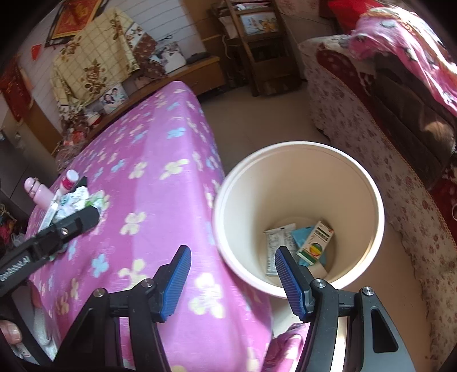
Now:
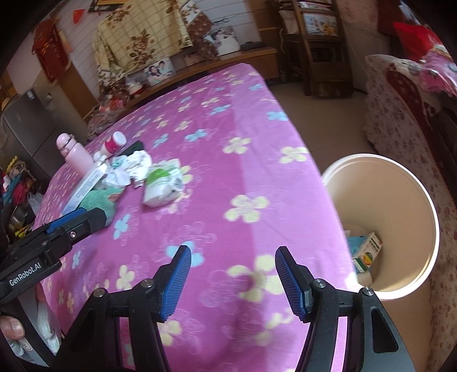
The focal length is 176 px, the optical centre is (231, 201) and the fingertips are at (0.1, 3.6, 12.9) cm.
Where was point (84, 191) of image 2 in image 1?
[45, 226]
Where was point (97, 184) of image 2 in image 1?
[53, 219]
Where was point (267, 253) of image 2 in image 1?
[139, 257]
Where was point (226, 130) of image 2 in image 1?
[135, 157]
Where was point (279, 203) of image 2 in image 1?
[152, 215]
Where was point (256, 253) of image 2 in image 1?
[133, 258]
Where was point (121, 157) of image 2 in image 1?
[68, 195]
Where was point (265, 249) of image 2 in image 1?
[138, 254]
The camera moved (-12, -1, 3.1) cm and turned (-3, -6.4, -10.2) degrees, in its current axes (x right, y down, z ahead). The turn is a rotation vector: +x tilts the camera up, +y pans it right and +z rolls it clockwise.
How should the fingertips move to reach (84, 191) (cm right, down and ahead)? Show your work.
Match in image 1: (45, 226)
Lens distortion: too large to triangulate
Depth ≈ 21.0 cm
Right of the camera ≈ -23.6 cm
Down from the camera ≈ -1.7 cm
From the fingertips = (right, down, depth) − fingertips = (-23.6, -1.7, 21.0) − (0.1, 3.6, 12.9) = (-23.7, -5.3, 8.1) cm
Is that point where the fingertips would close? no
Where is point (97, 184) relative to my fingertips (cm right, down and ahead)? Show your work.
Match in image 1: (53, 219)
Lens distortion: too large to triangulate
Depth ≈ 22.4 cm
Right of the camera ≈ -21.7 cm
Down from the camera ≈ -2.8 cm
From the fingertips = (right, down, depth) − fingertips = (-21.7, -2.8, 22.4) − (0.1, 3.6, 12.9) = (-21.8, -6.4, 9.5) cm
Is that point where the fingertips would close? no
